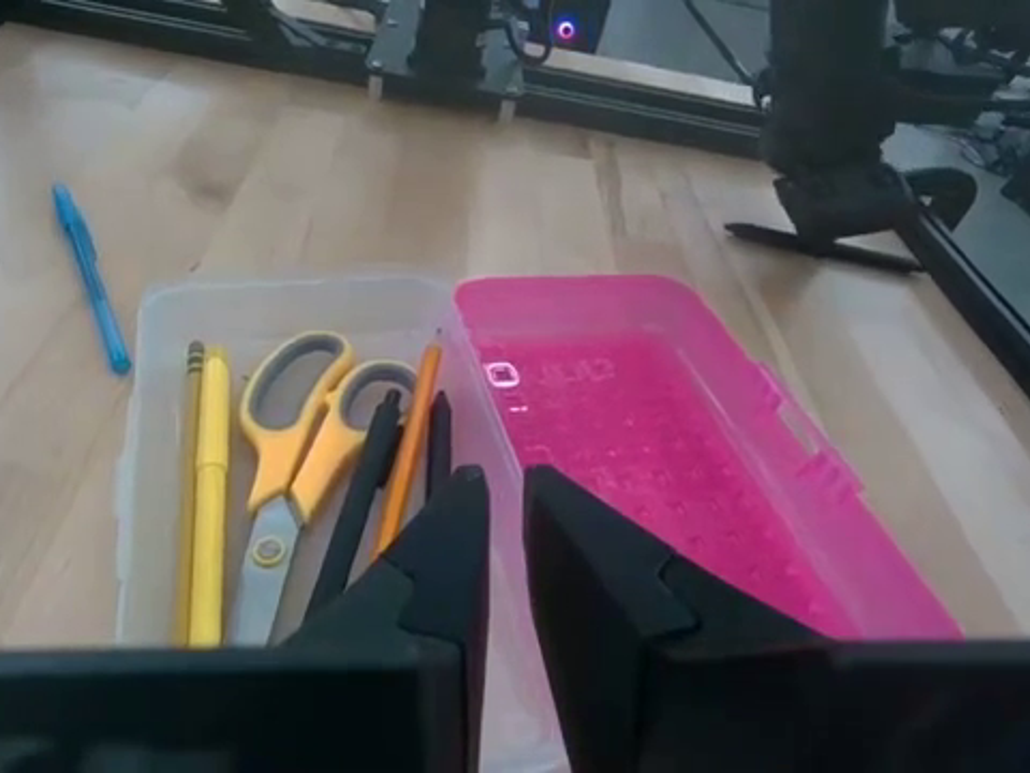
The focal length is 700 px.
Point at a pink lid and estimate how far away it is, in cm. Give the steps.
Pixel: (666, 449)
Endpoints: (455, 292), (894, 540)
Apparent size = sqrt((894 - 455)**2 + (540 - 292)**2) = 504 px
Actual size ~ 20.9 cm
Depth = focal length * actual size / apparent size = 700 * 20.9 / 504 = 29.0 cm
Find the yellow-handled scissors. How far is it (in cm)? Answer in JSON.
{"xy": [297, 439], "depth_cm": 27.6}
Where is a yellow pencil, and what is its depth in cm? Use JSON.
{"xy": [207, 494], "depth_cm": 24.8}
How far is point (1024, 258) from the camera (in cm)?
256.9
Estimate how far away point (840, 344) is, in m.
0.41
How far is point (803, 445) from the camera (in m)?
0.30
